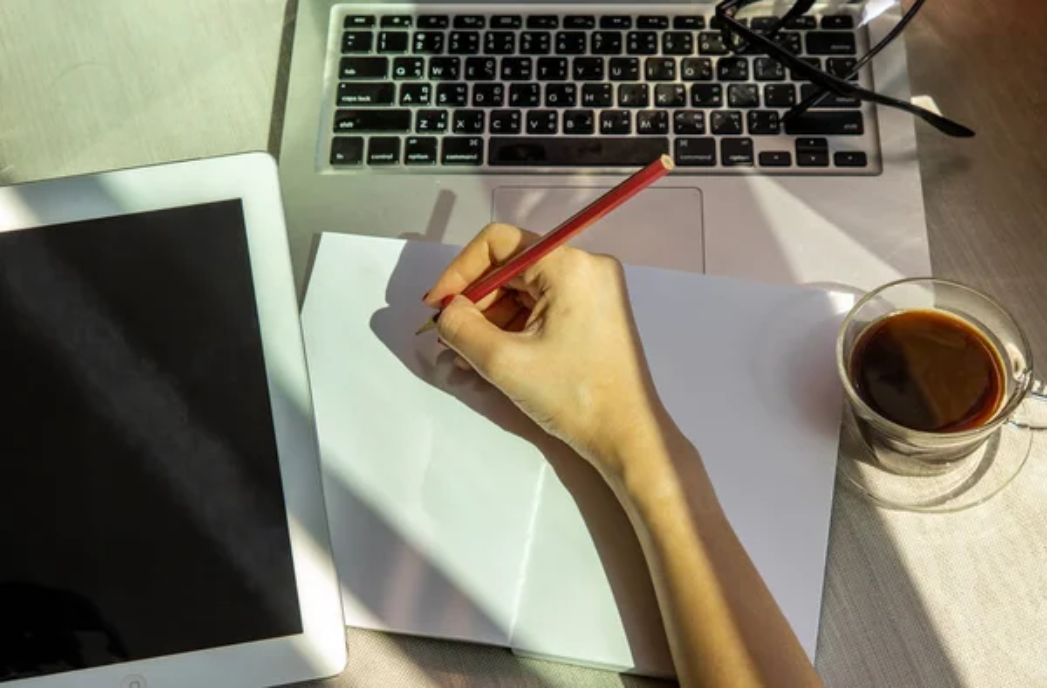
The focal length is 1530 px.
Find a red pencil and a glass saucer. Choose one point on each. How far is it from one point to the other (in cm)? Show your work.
Red pencil: pixel (562, 233), depth ≈ 68.4 cm
Glass saucer: pixel (939, 486), depth ≈ 71.2 cm
Difference across the image ≈ 21.0 cm
Depth difference = 71.2 − 68.4 = 2.8 cm
Straight-line distance = √(difference across the image² + depth difference²) = √(21.0² + 2.8²) = 21.2 cm
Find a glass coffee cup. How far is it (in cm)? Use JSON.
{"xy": [930, 372], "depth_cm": 70.3}
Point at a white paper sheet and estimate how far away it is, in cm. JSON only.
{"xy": [538, 502], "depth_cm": 71.0}
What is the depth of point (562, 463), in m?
0.72
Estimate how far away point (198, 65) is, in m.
0.83
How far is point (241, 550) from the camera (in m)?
0.67
